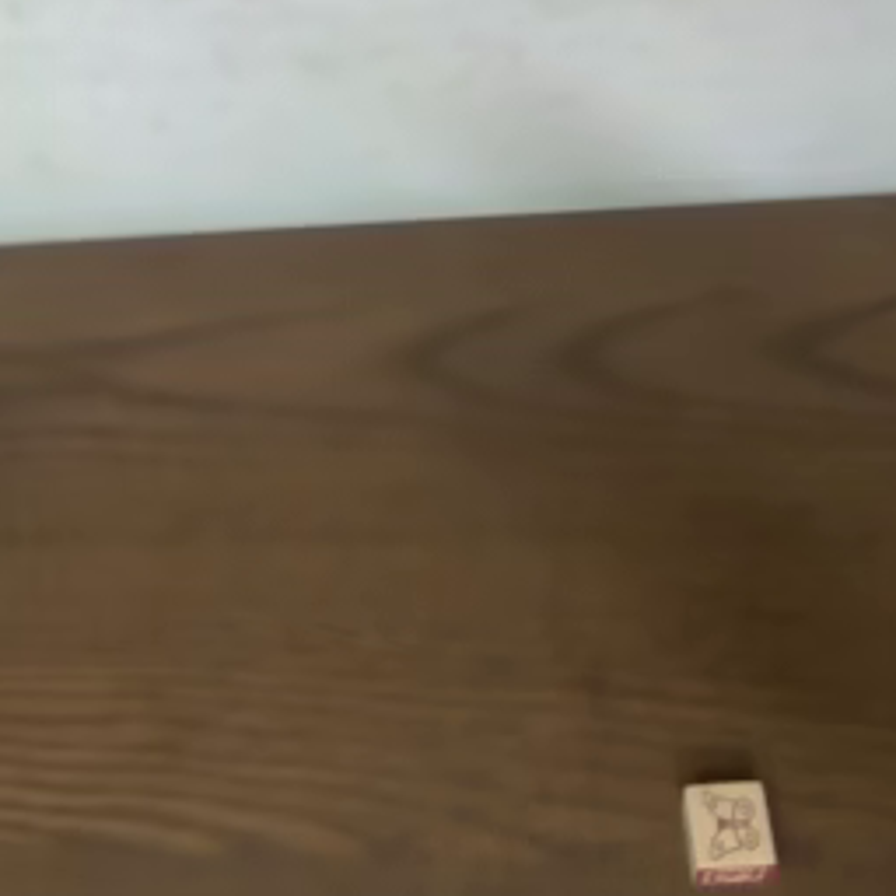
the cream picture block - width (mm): 32
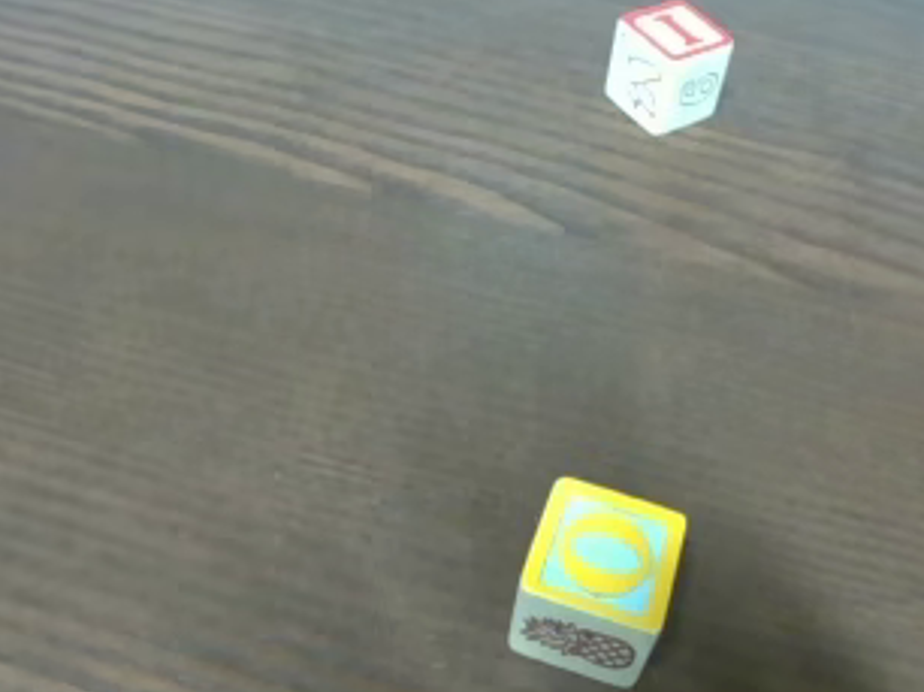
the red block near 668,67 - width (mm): 40
